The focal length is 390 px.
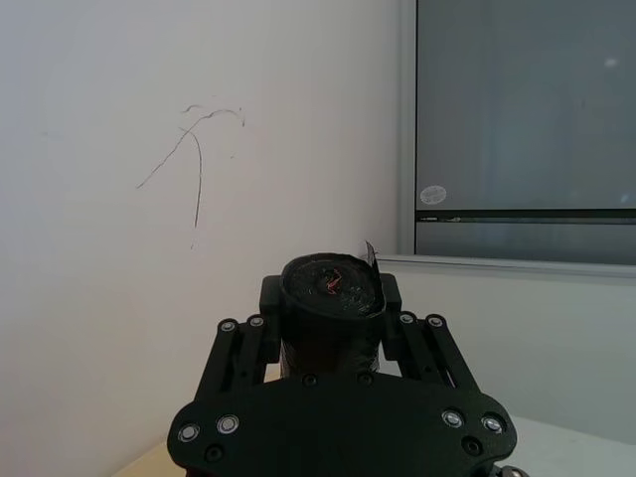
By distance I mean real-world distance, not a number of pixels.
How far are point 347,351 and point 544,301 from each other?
2.086ft

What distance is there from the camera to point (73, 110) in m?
0.296

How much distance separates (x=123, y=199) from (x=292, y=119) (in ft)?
0.907

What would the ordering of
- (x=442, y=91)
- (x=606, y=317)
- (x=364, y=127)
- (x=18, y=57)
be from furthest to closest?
(x=442, y=91), (x=364, y=127), (x=606, y=317), (x=18, y=57)

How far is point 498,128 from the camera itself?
2.927 ft

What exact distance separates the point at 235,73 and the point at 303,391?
16.04 inches

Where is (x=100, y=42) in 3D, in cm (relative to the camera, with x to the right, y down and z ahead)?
(-17.2, -15.7, 30.8)

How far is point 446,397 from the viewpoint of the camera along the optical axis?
0.372ft

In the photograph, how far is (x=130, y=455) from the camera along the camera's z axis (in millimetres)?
391

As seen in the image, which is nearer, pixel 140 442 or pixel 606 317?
pixel 140 442

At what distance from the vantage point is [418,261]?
29.63 inches

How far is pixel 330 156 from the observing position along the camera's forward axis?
651mm

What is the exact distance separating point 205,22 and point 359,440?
41.9cm

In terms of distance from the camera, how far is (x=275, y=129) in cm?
51.3

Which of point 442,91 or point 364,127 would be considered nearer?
point 364,127

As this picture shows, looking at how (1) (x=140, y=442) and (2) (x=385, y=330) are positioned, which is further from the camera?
(1) (x=140, y=442)

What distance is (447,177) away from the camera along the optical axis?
95.3 cm

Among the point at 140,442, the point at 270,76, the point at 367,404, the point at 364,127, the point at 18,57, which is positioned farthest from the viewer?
the point at 364,127

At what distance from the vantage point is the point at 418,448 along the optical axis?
0.099 metres

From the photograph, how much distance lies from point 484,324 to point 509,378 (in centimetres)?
10.2

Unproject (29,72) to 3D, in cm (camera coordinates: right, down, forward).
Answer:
(-20.0, -11.7, 26.9)

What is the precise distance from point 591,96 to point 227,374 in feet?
3.160

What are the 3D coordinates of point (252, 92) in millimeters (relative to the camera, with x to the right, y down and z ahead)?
(-77, -176, 466)
